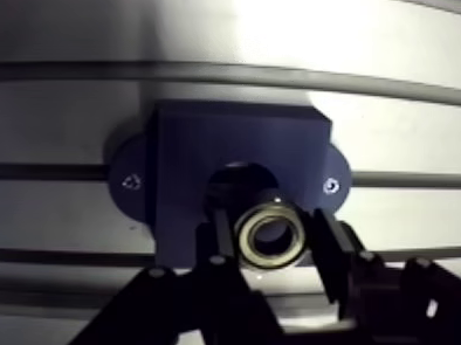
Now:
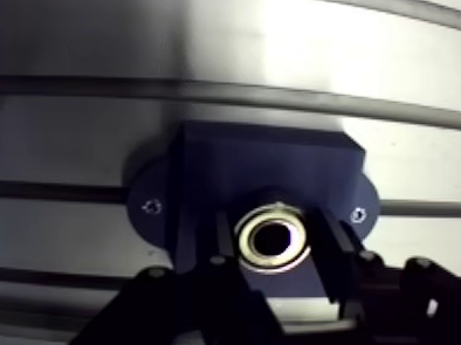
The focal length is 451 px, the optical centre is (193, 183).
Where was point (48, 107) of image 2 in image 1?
[32, 91]
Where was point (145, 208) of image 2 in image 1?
[125, 184]
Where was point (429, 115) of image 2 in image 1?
[398, 88]
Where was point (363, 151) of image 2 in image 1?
[331, 122]
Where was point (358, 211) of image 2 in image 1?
[331, 182]
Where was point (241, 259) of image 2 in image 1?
moved
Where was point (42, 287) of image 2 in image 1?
[32, 265]
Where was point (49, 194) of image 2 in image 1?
[36, 175]
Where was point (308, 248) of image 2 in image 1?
moved
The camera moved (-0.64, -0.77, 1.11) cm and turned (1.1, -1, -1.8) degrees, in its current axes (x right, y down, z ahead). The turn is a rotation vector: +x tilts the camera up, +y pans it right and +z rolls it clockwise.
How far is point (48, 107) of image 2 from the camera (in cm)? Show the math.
In image 1: (32, 91)
Lens distortion: too large to triangulate
Depth by eye ≈ 18.5 cm
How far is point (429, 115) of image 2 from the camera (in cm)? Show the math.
In image 1: (398, 88)
Lens distortion: too large to triangulate
Depth by eye ≈ 20.0 cm
